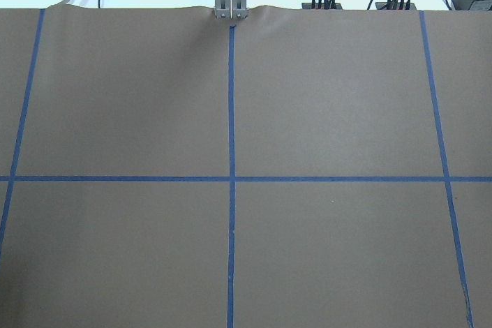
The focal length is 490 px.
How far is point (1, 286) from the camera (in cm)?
82.2
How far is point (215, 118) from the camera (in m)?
0.946
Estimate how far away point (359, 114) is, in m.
0.952
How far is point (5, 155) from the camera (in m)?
0.908
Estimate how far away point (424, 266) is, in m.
0.848
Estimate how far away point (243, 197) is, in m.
0.891
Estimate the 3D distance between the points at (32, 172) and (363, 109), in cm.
64.0
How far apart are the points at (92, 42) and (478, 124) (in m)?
0.795
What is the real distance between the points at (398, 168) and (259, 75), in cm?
33.4
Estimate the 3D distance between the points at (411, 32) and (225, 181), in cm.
52.4
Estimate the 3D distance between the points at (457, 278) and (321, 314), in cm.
24.6
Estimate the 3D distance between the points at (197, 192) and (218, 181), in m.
0.044
